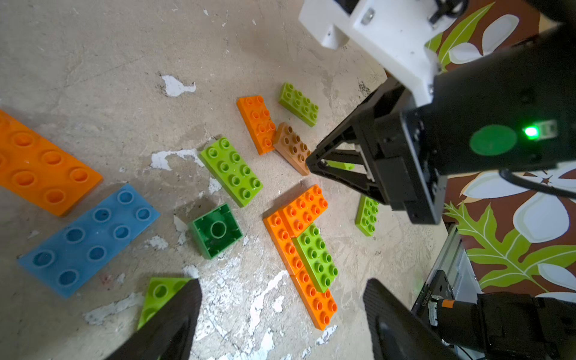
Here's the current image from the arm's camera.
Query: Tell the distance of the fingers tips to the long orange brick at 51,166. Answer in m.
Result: Roughly 0.158 m.
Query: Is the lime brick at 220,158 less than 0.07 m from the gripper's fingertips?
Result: nope
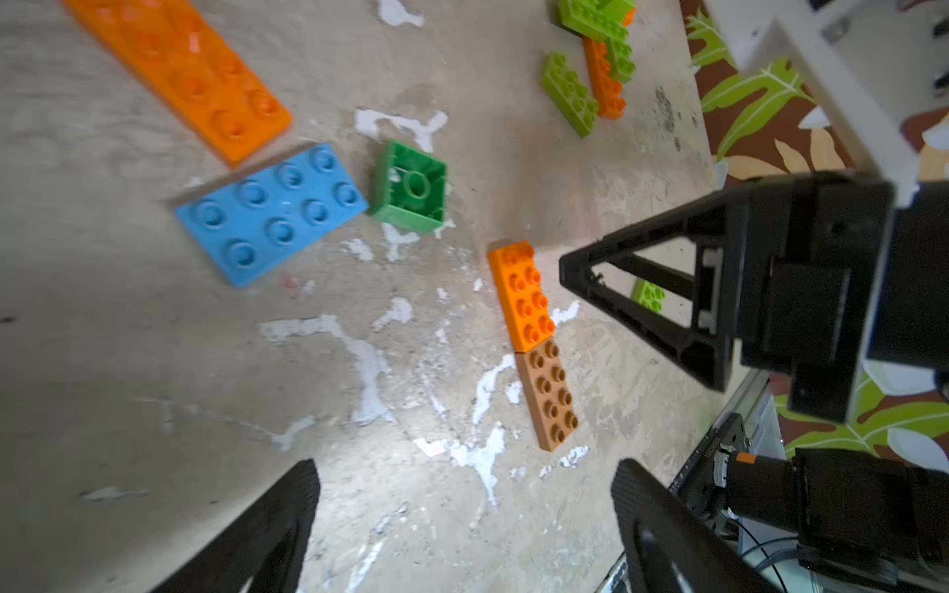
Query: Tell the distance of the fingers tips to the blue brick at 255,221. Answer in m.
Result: Roughly 0.117 m.
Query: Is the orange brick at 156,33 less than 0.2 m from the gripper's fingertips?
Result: yep
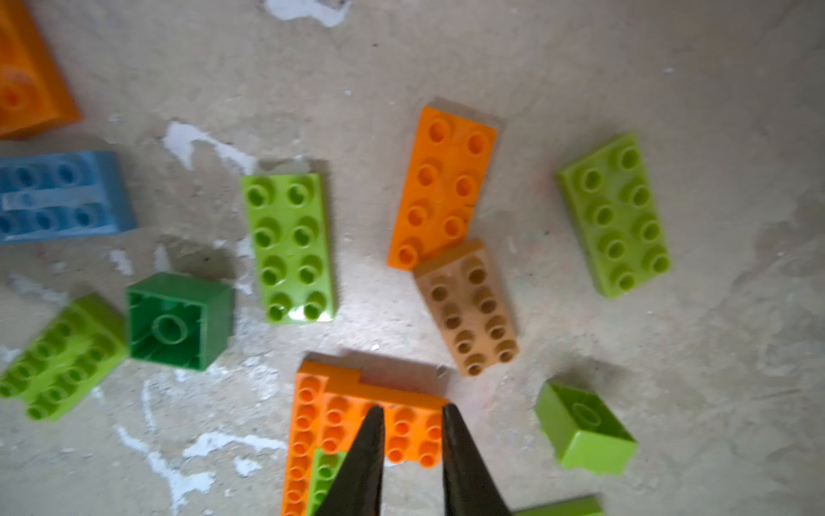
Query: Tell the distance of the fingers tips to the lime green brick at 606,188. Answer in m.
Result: Roughly 0.117 m.
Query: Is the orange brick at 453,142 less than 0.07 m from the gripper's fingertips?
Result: nope
